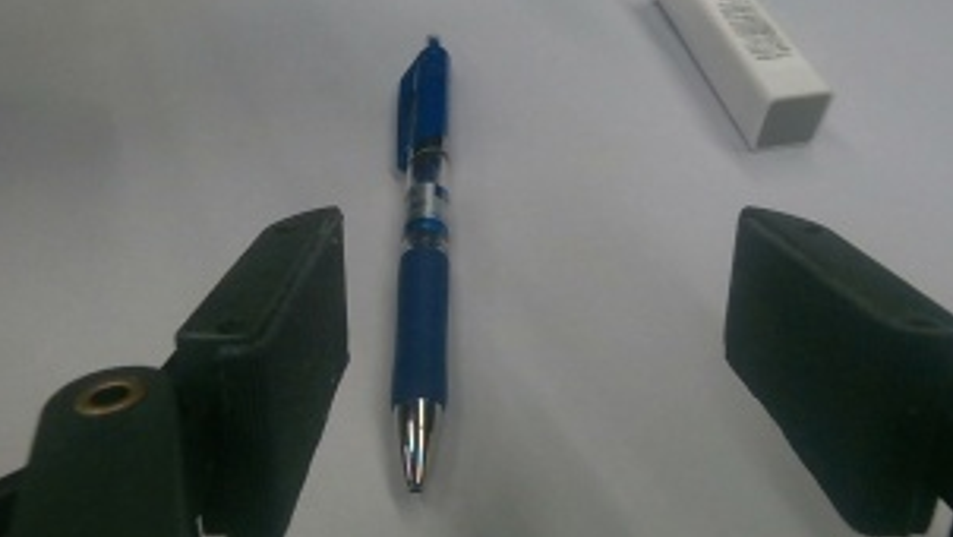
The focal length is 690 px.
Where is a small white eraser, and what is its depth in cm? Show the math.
Position in the image: (771, 93)
Opposite edges: (703, 67), (769, 14)
Span in the image = sqrt((769 - 703)^2 + (67 - 14)^2) = 85 px
Real span: about 2.4 cm
Depth = focal length * real span / span in the image = 690 * 2.4 / 85 = 19.5 cm
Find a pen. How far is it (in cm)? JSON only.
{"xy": [424, 86], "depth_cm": 20.6}
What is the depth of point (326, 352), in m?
0.09
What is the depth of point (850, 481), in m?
0.07
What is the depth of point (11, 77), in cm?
23.4
